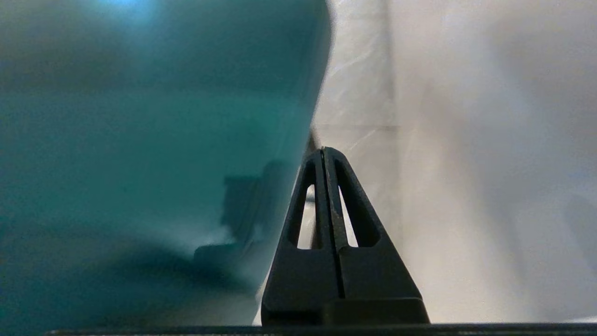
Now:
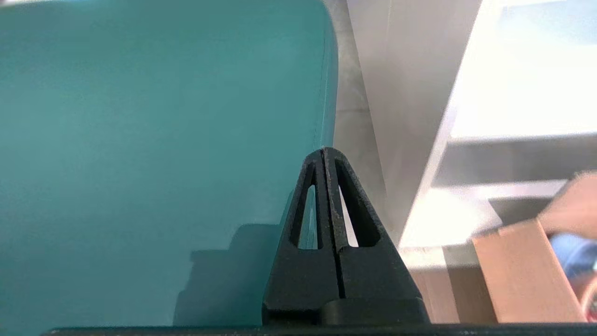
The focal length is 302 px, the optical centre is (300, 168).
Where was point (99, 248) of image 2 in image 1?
out of view
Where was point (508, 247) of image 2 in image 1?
out of view
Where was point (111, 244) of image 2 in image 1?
out of view
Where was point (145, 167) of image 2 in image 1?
out of view
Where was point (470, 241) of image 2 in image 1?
out of view
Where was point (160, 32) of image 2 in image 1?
out of view
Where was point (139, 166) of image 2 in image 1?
out of view
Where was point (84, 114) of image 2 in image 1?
out of view
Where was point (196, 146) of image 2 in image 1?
out of view
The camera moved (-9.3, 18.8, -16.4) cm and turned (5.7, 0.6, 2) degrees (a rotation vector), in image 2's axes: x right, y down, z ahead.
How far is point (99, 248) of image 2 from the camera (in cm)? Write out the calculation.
Same point in image 1: out of view, so can't triangulate
Depth ≈ 18.8 cm
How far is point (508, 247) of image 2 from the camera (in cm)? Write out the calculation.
Same point in image 1: out of view, so can't triangulate
Depth ≈ 57.0 cm
